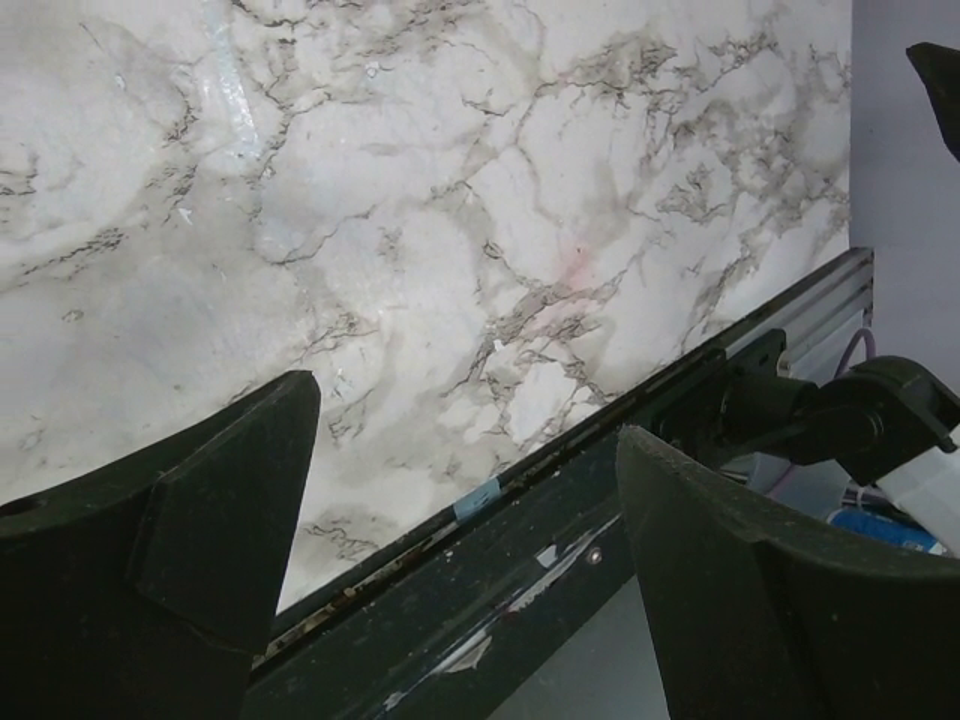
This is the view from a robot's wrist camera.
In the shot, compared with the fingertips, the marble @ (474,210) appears higher.
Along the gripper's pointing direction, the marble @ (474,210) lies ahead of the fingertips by 0.171 m.
